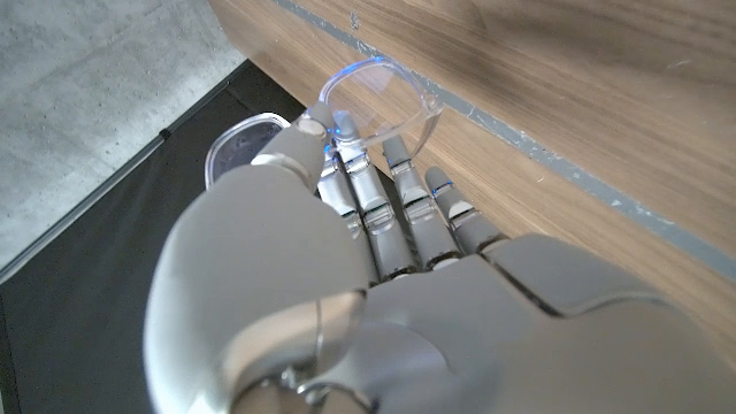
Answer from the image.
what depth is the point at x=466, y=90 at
Estimated at 11.0 inches.
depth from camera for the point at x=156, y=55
25.6 inches, roughly.
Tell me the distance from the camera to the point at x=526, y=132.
10.2 inches from the camera.
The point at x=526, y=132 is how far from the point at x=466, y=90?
I get 2.9 inches.
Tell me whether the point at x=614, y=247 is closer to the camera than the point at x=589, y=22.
no
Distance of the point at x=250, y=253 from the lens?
The point at x=250, y=253 sits about 2.0 inches away.
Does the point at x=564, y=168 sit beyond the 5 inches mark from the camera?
yes
